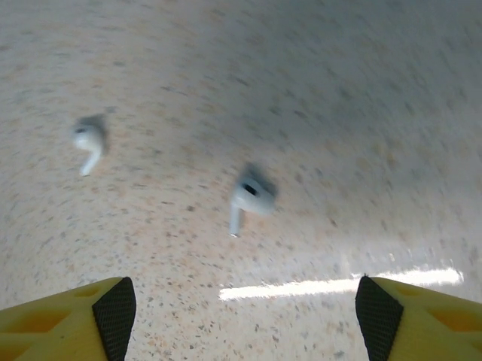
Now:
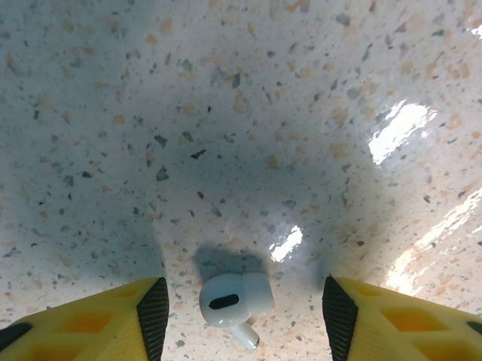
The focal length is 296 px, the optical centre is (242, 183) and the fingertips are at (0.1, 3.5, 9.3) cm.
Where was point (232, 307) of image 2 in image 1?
[249, 195]
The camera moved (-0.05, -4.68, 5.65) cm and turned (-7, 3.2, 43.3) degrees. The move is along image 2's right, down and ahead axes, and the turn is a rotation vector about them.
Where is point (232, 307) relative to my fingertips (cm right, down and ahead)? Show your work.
In image 1: (249, 195)
Lens distortion: small
With the camera's turn undone = (249, 195) rotated by (7, -3.2, -43.3) degrees = (227, 160)
Parallax in y = 160 − 307 = -147 px
Pixels from centre = 160 − 183 = -23 px
Depth = (focal length × move down − pixels from centre × move ahead) / parallax = (296 × (-4.68) − (-23) × 5.65) / (-147) = (-1385.28 − (-129.95)) / (-147) = -1255.33 / (-147) = 8.5 cm
Right of the camera = (x − centre x) × depth / focal length = (232 − 242) × 8.5 / 296 = -0.3 cm
Down from the camera = (y − centre y) × depth / focal length = (307 − 183) × 8.5 / 296 = 3.6 cm
From the fingertips = (right, down, depth) − fingertips = (-0.3, 3.6, 8.5) − (0.1, 3.5, 9.3) = (-0.4, 0.1, -0.8) cm
Would closing now pinch that exact spot? yes
